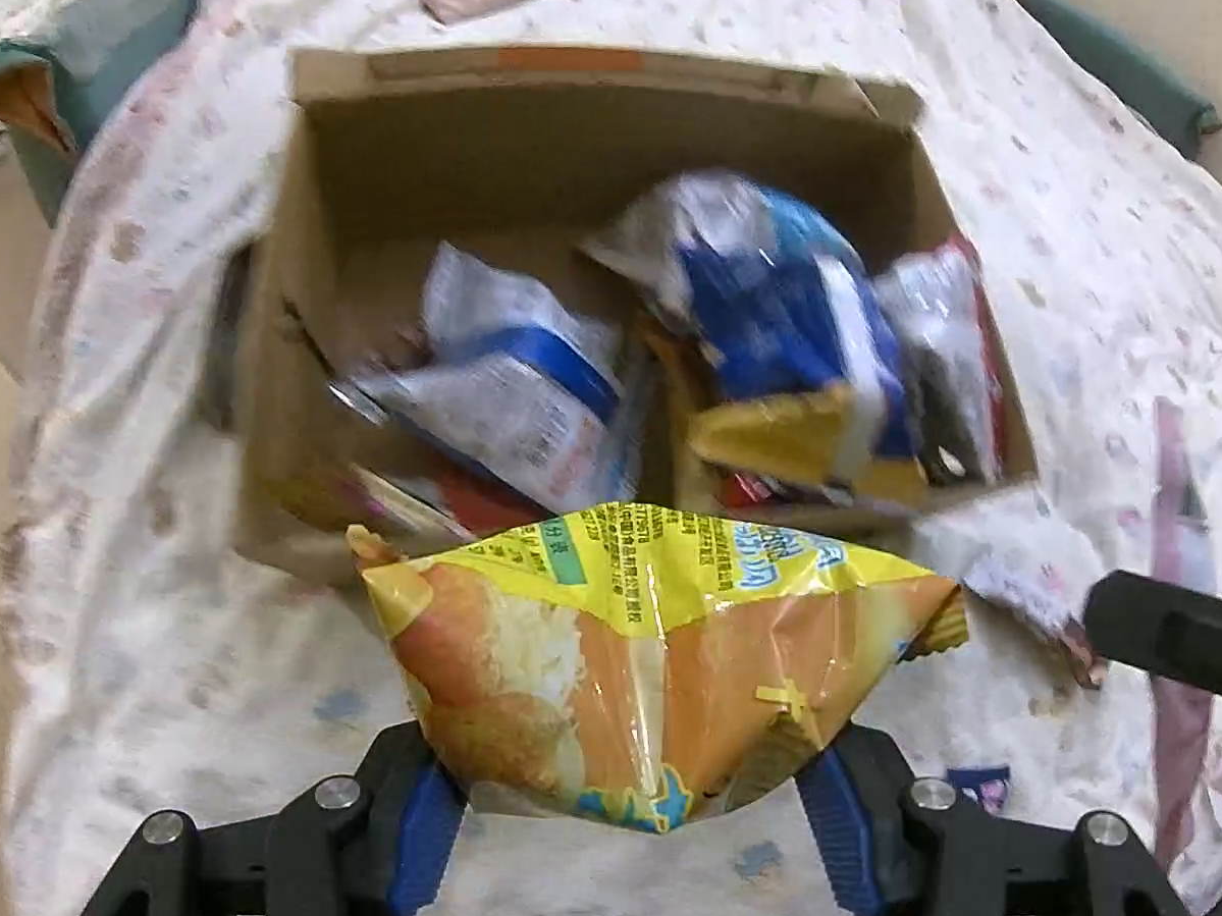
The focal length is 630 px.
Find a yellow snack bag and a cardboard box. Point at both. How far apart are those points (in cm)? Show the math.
Yellow snack bag: at (637, 665), depth: about 8.8 cm
Cardboard box: at (489, 150), depth: about 23.7 cm
Gap in the image plane: about 19.1 cm
Depth gap = 23.7 - 8.8 = 14.9 cm
Straight-line distance = sqrt(gap in the image plane^2 + depth gap^2) = sqrt(19.1^2 + 14.9^2) = 24.2 cm
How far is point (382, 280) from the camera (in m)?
0.280
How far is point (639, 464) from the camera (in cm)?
27.0
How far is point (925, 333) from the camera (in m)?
0.204
